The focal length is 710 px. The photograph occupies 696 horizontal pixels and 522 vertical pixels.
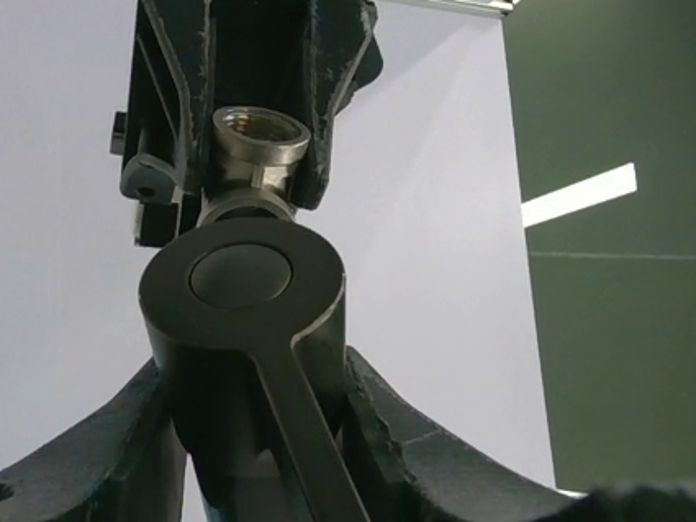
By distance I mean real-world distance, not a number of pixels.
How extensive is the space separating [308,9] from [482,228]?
2.878 ft

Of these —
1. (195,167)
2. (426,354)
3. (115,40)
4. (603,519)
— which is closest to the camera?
(603,519)

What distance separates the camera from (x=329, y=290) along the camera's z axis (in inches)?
3.84

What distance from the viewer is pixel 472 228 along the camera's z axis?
1072mm

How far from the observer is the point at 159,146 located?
24.2 centimetres

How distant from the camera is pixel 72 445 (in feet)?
0.284

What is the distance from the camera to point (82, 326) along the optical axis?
2.613 ft

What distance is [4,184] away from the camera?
790 millimetres

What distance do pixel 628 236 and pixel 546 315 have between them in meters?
0.252

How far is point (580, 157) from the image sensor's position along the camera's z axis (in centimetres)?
136.6

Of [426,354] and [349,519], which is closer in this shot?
[349,519]

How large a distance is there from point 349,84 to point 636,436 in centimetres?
123.9

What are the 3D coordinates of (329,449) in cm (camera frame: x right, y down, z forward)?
(-0.2, 2.2, 8.2)

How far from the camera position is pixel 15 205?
791 mm

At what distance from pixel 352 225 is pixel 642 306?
66.8 cm

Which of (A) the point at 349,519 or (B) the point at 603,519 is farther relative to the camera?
(A) the point at 349,519

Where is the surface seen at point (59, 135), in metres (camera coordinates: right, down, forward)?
(-0.351, -0.154, 0.831)

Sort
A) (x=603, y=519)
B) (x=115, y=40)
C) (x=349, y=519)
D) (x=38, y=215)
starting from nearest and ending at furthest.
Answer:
1. (x=603, y=519)
2. (x=349, y=519)
3. (x=38, y=215)
4. (x=115, y=40)

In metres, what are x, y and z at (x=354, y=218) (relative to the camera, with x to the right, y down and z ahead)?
(0.006, -0.058, 0.987)

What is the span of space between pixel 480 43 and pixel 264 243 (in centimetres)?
112.2

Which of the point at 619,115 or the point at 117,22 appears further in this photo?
the point at 619,115

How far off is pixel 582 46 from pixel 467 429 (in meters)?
0.824

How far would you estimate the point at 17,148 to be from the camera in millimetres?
805
